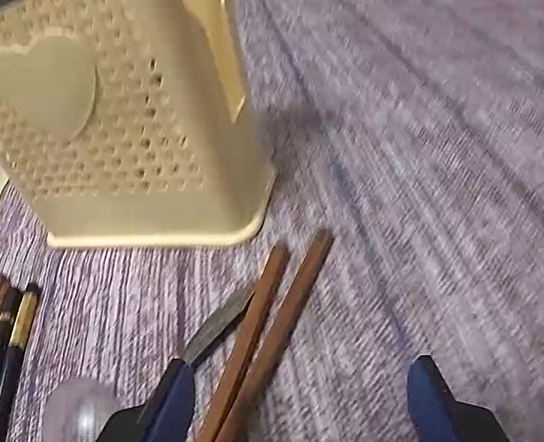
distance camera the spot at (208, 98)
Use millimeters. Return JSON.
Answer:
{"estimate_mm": 170}
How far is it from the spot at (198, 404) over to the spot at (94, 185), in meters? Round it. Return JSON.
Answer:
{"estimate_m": 0.11}
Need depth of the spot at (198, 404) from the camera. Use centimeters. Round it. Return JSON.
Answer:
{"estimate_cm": 16}
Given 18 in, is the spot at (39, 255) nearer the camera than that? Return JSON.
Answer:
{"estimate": true}
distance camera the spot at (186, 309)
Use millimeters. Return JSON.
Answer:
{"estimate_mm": 191}
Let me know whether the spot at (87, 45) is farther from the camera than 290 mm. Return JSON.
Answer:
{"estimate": false}
